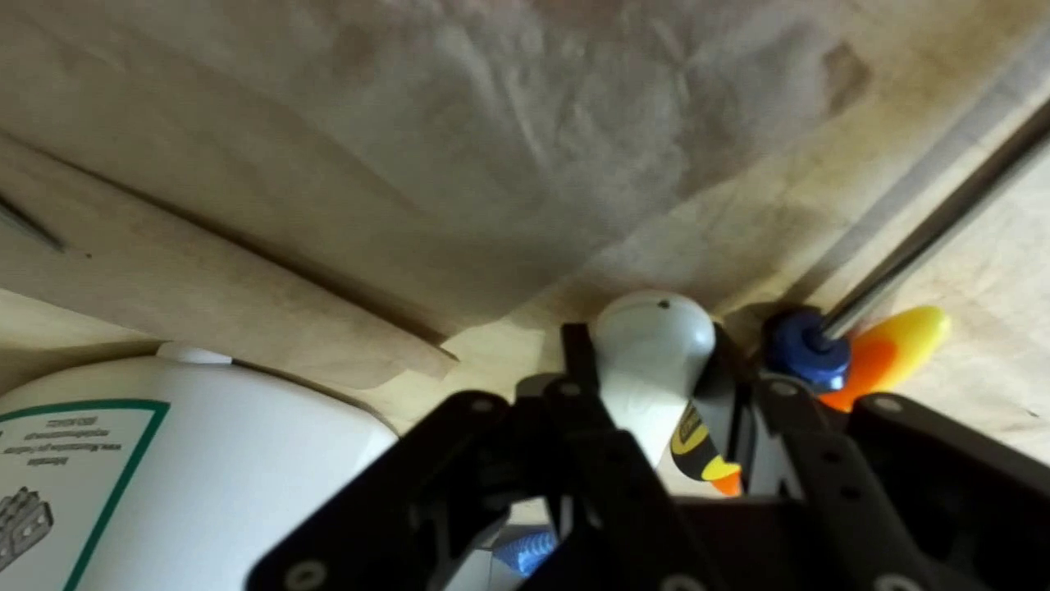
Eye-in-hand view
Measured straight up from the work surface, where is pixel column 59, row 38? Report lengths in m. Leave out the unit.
0.000
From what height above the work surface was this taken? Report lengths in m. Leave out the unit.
0.085
